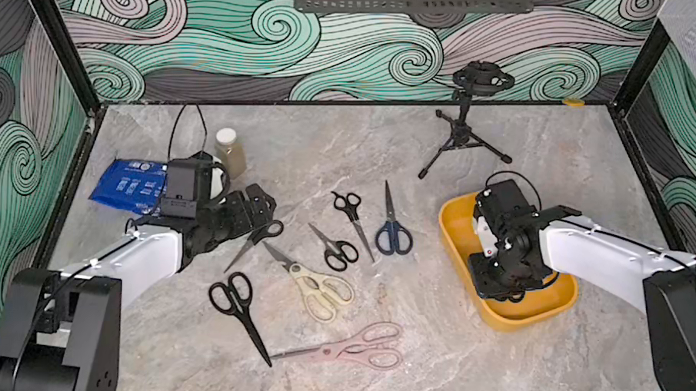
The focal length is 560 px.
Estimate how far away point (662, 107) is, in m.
1.144
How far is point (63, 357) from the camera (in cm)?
47.5
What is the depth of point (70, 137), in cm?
119.5
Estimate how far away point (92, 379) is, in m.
0.457
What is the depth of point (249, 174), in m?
1.116
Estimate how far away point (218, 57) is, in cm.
121.0
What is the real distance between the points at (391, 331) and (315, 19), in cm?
61.3
